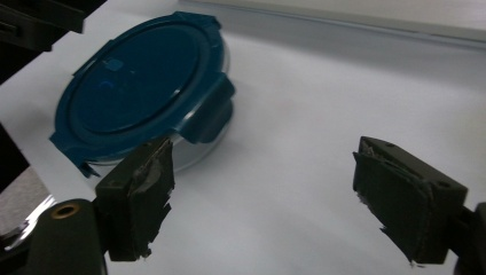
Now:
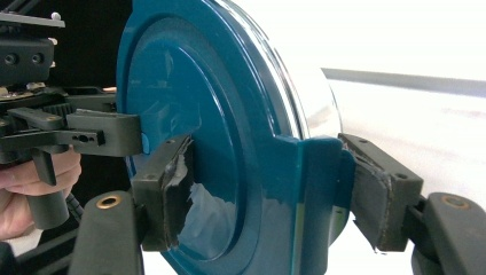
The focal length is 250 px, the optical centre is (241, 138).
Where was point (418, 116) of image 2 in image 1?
out of view
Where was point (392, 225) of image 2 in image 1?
on the gripper
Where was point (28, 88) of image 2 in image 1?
out of view
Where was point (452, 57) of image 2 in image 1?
out of view
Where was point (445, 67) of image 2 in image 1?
out of view
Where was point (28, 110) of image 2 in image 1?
out of view
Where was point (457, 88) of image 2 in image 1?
out of view
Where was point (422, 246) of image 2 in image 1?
on the gripper
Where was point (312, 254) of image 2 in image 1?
out of view
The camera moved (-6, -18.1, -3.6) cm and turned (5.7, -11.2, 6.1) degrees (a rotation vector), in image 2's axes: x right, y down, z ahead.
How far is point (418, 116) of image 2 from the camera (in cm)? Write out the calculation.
Same point in image 1: out of view, so can't triangulate
Depth by eye ~ 31.6 cm
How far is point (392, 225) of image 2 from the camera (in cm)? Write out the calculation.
Same point in image 1: it moves with the camera, so can't triangulate
Depth by eye ~ 6.7 cm
